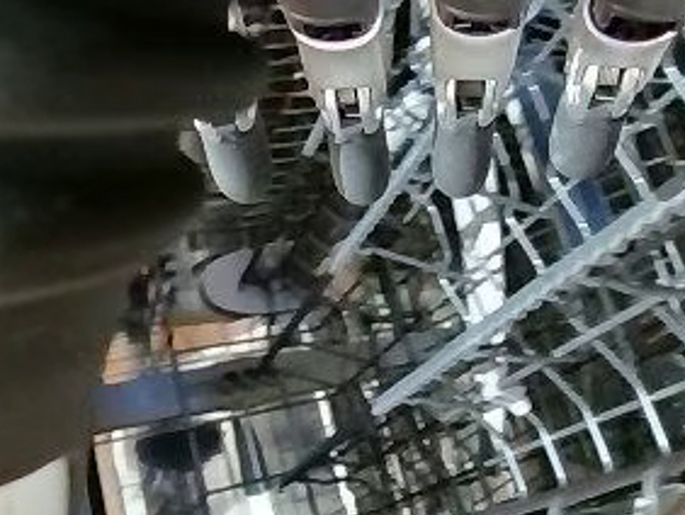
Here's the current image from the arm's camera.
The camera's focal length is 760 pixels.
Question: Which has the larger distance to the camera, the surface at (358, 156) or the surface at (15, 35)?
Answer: The surface at (358, 156).

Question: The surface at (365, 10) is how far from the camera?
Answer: About 0.147 m.

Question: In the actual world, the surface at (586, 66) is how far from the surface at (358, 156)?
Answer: About 0.062 m.

